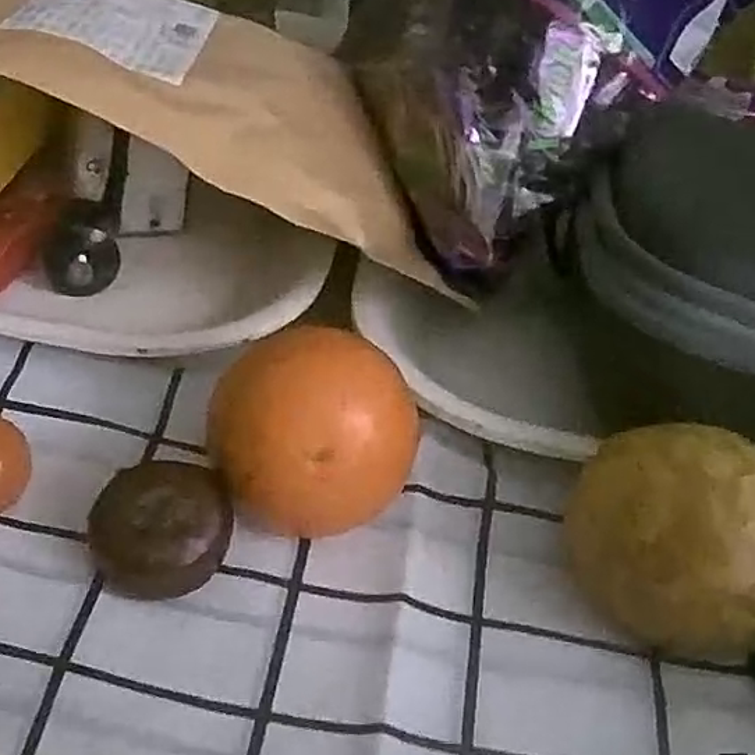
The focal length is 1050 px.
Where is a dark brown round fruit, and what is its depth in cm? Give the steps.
Location: (158, 528)
Edge pixels: (88, 531), (231, 531)
Apparent size = 231 - 88 = 143 px
Actual size: about 3.4 cm
Distance from the camera = focal length * actual size / apparent size = 1050 * 3.4 / 143 = 25.0 cm
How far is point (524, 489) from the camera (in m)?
0.289
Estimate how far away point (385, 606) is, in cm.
25.4
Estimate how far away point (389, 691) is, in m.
0.235
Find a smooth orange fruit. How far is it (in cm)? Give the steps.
Location: (312, 422)
Edge pixels: (268, 339), (360, 524)
Apparent size = sqrt((360 - 268)^2 + (524 - 339)^2) = 207 px
Actual size: about 4.9 cm
Distance from the camera = focal length * actual size / apparent size = 1050 * 4.9 / 207 = 24.9 cm
